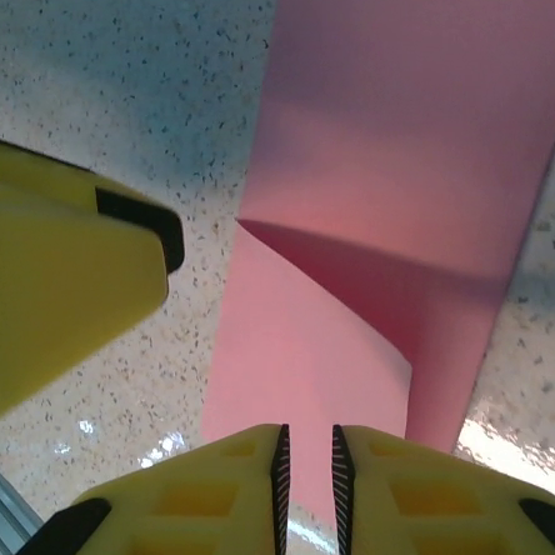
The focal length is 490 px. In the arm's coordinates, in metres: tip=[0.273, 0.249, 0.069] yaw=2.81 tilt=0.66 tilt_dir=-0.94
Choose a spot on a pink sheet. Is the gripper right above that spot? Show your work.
Pink sheet: at (420, 79)
Spot straight below the gripper: (424, 363)
Error right in the picture ~ -0.002 m
Error up in the picture ~ 0.082 m
Picture right, in the arm's axes = (cos(yaw), sin(yaw)) = (cos(2.81), sin(2.81)) = (-0.946, 0.326)
Picture up, in the arm's axes = (-sin(yaw), cos(yaw)) = (-0.326, -0.946)
Move = error right * picture right + error up * picture up = -0.002 * (-0.946, 0.326) + 0.082 * (-0.326, -0.946) = (-0.025, -0.078) m
Goal = tip + move = (0.273, 0.249) + (-0.025, -0.078) = (0.248, 0.171) m
Distance to move = sqrt((-0.025)**2 + (-0.078)**2) = 0.082 m
Lined up (within 0.02 m)? 0.082 >= 0.02, so no
